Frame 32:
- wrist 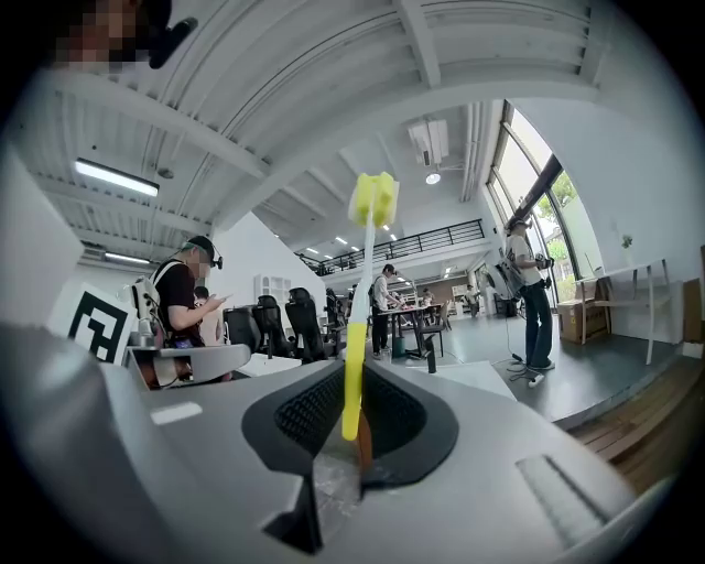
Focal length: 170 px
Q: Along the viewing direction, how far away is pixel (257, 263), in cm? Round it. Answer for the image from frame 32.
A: about 351 cm
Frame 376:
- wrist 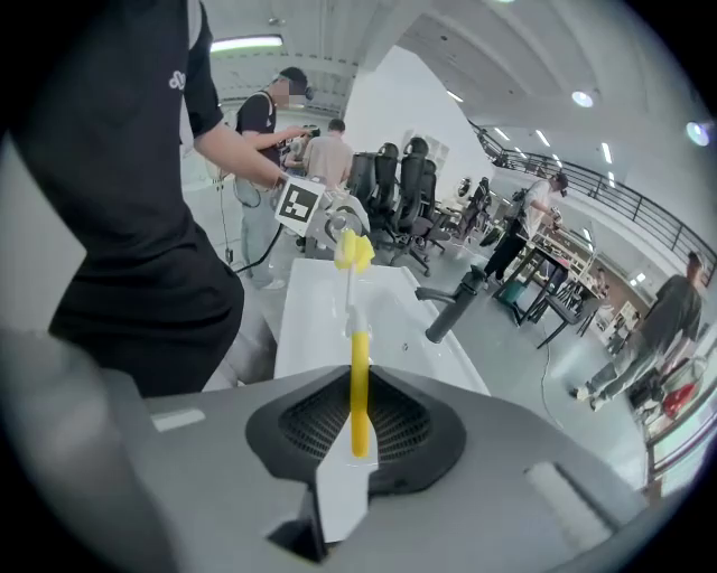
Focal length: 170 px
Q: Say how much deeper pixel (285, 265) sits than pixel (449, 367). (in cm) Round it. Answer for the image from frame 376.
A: about 130 cm
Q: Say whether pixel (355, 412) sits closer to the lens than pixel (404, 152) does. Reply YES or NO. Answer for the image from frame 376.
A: YES
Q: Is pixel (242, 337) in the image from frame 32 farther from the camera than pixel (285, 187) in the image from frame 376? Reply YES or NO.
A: YES
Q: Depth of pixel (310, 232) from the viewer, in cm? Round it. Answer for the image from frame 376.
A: about 30 cm
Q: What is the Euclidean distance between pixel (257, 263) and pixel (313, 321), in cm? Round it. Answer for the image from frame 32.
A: about 274 cm
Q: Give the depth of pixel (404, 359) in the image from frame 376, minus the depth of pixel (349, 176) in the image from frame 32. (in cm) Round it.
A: -560 cm
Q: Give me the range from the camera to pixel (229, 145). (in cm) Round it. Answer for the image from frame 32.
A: about 113 cm
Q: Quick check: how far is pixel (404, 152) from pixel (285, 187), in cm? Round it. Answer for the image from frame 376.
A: about 148 cm
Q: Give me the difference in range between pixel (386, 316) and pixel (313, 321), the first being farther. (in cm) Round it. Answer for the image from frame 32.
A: about 104 cm
